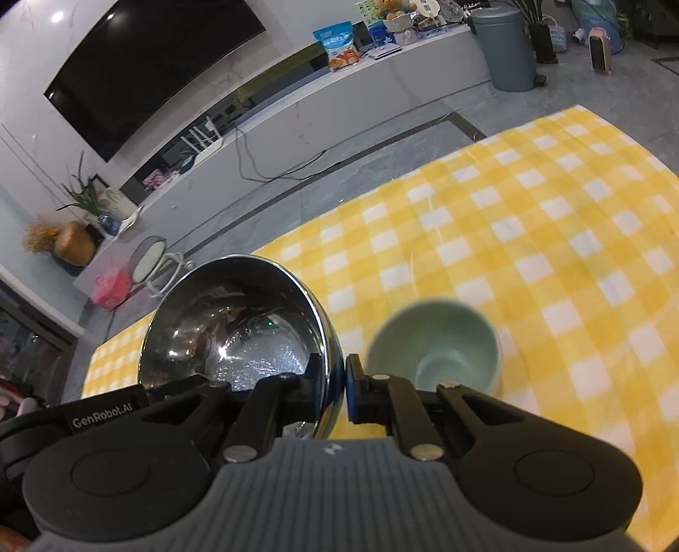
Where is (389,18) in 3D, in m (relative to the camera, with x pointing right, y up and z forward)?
(0.256, 1.254, 1.082)

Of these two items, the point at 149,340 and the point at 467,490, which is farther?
the point at 149,340

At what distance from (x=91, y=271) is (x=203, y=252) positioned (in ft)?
3.704

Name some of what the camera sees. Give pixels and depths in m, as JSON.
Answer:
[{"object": "cloth", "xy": [530, 237], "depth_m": 0.265}, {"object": "steel bowl", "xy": [229, 327], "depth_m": 0.183}, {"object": "pale green ceramic bowl", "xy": [437, 348], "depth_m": 0.236}, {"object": "wall television", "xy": [144, 72], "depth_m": 1.094}]

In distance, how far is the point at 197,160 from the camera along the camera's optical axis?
57.19 inches

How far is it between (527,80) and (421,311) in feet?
4.762

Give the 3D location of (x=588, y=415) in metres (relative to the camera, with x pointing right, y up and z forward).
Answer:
(0.183, -0.093, 0.160)

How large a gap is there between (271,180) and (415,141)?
753 millimetres

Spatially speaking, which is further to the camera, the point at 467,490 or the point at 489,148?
the point at 489,148

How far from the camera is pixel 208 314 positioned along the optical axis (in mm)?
178

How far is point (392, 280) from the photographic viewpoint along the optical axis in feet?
1.051

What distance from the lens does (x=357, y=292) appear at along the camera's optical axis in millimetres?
332

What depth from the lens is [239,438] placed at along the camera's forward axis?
0.061 meters

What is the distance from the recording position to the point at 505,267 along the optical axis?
26.3 cm

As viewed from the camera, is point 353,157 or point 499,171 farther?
point 353,157

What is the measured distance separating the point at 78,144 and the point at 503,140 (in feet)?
6.906

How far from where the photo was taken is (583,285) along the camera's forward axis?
8.36 inches

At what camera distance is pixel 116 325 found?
5.284 ft
